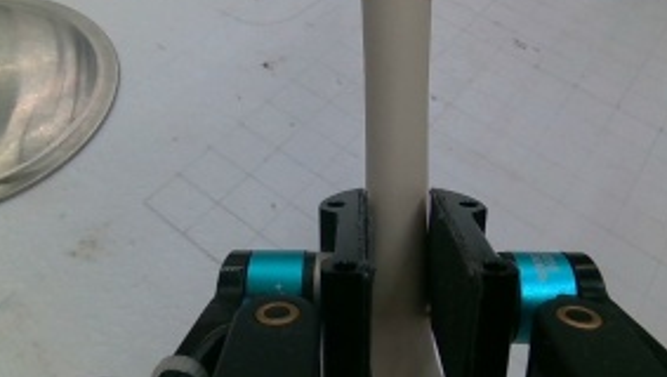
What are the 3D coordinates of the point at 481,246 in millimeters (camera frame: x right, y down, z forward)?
(24, 9, 83)

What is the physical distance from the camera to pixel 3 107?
0.777ft

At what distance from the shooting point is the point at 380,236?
103mm

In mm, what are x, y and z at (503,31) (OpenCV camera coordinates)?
(100, -93, 303)

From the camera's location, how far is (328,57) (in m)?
0.280

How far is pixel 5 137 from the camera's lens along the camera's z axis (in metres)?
0.228

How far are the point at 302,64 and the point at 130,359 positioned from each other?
0.167 metres

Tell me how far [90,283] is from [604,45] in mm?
300

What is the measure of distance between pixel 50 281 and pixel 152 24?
0.155m

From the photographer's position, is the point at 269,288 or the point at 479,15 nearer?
the point at 269,288

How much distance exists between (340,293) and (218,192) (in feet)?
0.518

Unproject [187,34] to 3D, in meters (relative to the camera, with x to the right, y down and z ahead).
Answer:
(-0.079, -0.084, 0.285)

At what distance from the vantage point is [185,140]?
0.241 metres

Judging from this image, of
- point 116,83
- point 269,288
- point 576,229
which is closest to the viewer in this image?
point 269,288

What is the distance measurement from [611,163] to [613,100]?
0.048 metres

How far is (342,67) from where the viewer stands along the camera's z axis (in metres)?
0.276

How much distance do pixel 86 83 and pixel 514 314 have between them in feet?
0.786

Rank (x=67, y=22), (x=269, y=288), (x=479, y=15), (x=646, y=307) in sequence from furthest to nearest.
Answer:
1. (x=479, y=15)
2. (x=67, y=22)
3. (x=646, y=307)
4. (x=269, y=288)

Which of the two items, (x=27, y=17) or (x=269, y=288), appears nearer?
(x=269, y=288)

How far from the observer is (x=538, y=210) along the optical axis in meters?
0.228

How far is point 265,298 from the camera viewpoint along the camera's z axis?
7.4 centimetres

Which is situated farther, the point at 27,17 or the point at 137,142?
the point at 27,17

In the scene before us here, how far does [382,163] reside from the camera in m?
0.097
